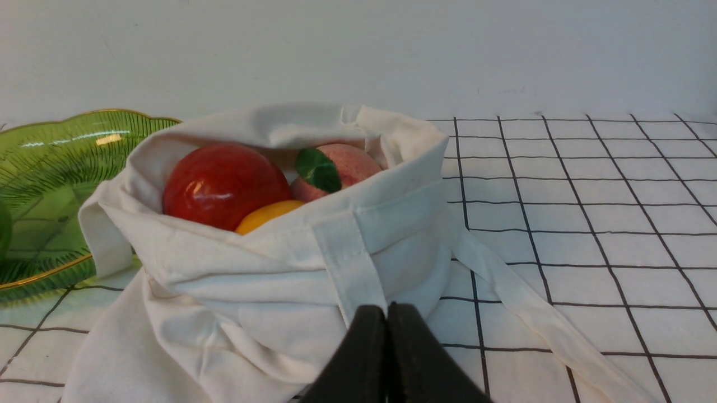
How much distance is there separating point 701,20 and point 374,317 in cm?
56.8

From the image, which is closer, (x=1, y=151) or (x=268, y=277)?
(x=268, y=277)

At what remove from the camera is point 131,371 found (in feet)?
0.88

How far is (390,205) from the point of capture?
0.29m

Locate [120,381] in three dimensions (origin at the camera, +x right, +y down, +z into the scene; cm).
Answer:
(-12.3, 9.1, 26.4)

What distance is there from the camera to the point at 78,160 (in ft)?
1.52

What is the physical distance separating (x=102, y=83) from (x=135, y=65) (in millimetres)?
48

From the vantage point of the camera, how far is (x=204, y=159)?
321 mm

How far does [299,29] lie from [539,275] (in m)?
0.34

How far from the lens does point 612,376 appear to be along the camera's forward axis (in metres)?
0.30

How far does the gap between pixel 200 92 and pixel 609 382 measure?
0.49m

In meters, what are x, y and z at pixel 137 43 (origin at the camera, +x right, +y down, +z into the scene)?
(-0.237, -0.175, 0.547)

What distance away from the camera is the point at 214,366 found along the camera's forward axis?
0.919 feet

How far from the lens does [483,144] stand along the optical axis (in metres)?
0.53

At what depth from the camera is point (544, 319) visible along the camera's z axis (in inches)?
13.23

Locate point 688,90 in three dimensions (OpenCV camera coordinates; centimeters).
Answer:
(36.5, -12.8, 56.2)

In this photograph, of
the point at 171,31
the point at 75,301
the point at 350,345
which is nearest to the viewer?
the point at 350,345

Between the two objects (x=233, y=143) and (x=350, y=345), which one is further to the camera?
(x=233, y=143)

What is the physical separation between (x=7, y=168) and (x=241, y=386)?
0.31 metres

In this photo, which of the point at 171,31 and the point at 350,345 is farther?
the point at 171,31

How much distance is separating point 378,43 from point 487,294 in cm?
30.6

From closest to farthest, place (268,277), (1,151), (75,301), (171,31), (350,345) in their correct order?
(350,345) → (268,277) → (75,301) → (1,151) → (171,31)

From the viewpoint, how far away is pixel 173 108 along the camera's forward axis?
59.4cm
